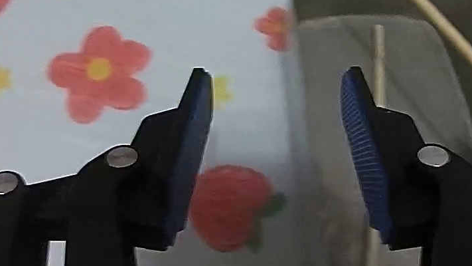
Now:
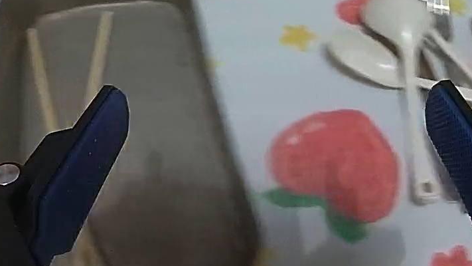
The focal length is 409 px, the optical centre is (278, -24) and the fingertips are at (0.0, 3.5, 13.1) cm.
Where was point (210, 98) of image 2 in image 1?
out of view
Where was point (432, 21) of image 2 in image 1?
out of view
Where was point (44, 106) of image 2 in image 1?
[320, 120]
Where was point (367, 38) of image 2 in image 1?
out of view
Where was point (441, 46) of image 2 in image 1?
out of view
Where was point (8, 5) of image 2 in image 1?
[296, 10]
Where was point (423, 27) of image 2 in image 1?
out of view
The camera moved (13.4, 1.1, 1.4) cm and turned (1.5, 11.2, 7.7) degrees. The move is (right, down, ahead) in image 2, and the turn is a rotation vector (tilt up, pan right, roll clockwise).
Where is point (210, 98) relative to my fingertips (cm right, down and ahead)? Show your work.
In image 1: out of view, so can't triangulate
Estimated depth ≈ 23.9 cm
Right of the camera ≈ -4.1 cm
Down from the camera ≈ 7.4 cm
Offset = (right, down, depth) - fingertips = (-4.1, 7.4, 23.9) - (0.0, 3.5, 13.1) = (-4.1, 3.9, 10.8) cm
Between the fingers? no
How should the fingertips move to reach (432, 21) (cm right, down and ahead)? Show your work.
In image 1: out of view, so can't triangulate
Estimated depth ≈ 28.8 cm
Right of the camera ≈ 11.5 cm
Down from the camera ≈ 3.3 cm
Offset = (right, down, depth) - fingertips = (11.5, 3.3, 28.8) - (0.0, 3.5, 13.1) = (11.5, -0.2, 15.7) cm
Between the fingers? no
